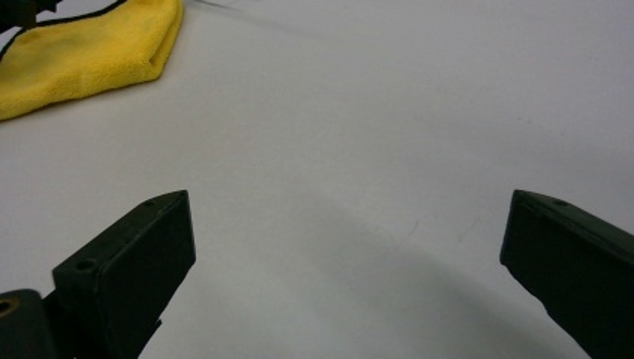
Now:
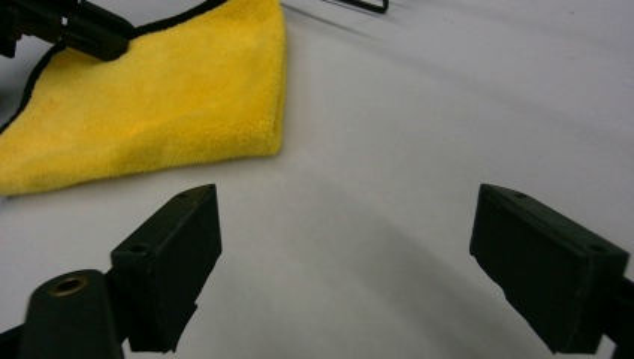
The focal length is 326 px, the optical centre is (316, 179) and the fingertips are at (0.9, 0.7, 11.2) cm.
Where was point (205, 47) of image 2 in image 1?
[122, 23]
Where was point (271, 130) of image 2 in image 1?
[148, 61]
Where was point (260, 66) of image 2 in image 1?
[151, 26]
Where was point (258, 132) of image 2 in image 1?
[139, 60]
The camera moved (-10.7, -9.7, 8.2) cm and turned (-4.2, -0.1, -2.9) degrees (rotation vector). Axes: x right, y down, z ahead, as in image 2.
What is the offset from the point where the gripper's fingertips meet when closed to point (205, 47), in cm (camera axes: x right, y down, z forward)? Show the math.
In image 1: (122, 23)
Lens distortion: small
Corrected for the turn = (122, 23) rotated by (4.2, 0.1, 2.9) degrees = (124, -17)
Disparity in x = 124 - 205 = -81 px
Pixels from centre = 124 - 316 = -192 px
Depth = (focal length * move right - pixels from centre * move ahead) / disparity = (326 * (-10.7) - (-192) * 8.2) / (-81) = (-3488.2 - (-1574.4)) / (-81) = -1913.8 / (-81) = 23.6 cm
Right of the camera = (x - centre x) * depth / focal length = (205 - 316) * 23.6 / 326 = -8.0 cm
Down from the camera = (y - centre y) * depth / focal length = (47 - 179) * 23.6 / 326 = -9.6 cm
From the fingertips = (right, down, depth) - fingertips = (-8.0, -9.6, 23.6) - (0.9, 0.7, 11.2) = (-8.9, -10.3, 12.4) cm
Between the fingers? no
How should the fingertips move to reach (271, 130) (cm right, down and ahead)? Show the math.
In image 1: (148, 61)
Lens distortion: small
Corrected for the turn = (148, 61) rotated by (4.2, 0.1, 2.9) degrees = (151, 25)
Disparity in x = 151 - 271 = -120 px
Pixels from centre = 151 - 316 = -165 px
Depth = (focal length * move right - pixels from centre * move ahead) / disparity = (326 * (-10.7) - (-165) * 8.2) / (-120) = (-3488.2 - (-1353)) / (-120) = -2135.2 / (-120) = 17.8 cm
Right of the camera = (x - centre x) * depth / focal length = (271 - 316) * 17.8 / 326 = -2.5 cm
Down from the camera = (y - centre y) * depth / focal length = (130 - 179) * 17.8 / 326 = -2.7 cm
From the fingertips = (right, down, depth) - fingertips = (-2.5, -2.7, 17.8) - (0.9, 0.7, 11.2) = (-3.4, -3.4, 6.6) cm
Between the fingers? no
